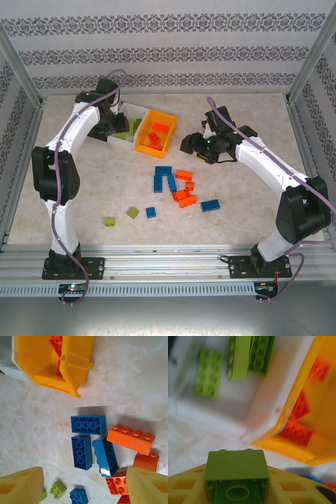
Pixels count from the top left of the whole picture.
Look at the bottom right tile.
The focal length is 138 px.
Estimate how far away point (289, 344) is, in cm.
16.5
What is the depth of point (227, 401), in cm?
21.4
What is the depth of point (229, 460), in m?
0.08
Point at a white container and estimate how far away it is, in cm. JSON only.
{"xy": [232, 411], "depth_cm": 21.8}
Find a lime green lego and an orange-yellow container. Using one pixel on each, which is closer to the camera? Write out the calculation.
Lime green lego: at (236, 465), depth ≈ 7.5 cm
Orange-yellow container: at (333, 409), depth ≈ 21.9 cm
Comparison: 7.5 < 21.9
Closer: lime green lego
